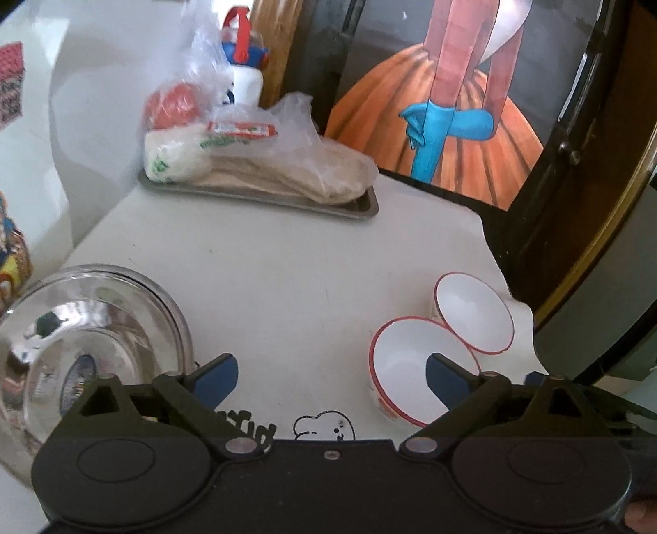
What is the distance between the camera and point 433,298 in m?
0.247

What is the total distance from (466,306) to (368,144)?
581mm

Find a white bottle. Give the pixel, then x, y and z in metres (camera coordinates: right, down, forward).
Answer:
(246, 81), at (-0.115, -0.274, 0.341)

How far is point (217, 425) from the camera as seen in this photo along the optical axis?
66mm

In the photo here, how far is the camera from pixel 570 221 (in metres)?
0.703

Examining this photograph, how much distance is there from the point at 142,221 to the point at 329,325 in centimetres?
21.9

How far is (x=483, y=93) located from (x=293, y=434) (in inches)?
32.20

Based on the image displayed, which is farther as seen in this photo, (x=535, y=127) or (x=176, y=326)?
(x=535, y=127)

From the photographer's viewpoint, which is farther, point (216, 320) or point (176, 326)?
point (216, 320)

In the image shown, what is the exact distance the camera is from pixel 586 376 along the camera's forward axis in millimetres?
569

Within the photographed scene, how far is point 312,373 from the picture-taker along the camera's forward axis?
0.211 m

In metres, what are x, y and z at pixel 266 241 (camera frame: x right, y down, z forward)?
(-0.065, -0.042, 0.297)

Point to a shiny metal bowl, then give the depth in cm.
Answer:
[82,341], 15.7 cm

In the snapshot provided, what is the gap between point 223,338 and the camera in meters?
0.210

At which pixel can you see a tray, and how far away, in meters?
[361,209], 0.371 meters

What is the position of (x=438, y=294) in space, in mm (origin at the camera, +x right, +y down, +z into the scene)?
(93, 10, 257)

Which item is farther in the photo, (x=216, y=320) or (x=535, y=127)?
(x=535, y=127)

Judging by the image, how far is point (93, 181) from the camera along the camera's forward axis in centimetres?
23.2

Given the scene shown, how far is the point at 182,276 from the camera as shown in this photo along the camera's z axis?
0.784ft

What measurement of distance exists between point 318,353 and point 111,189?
28.8 cm
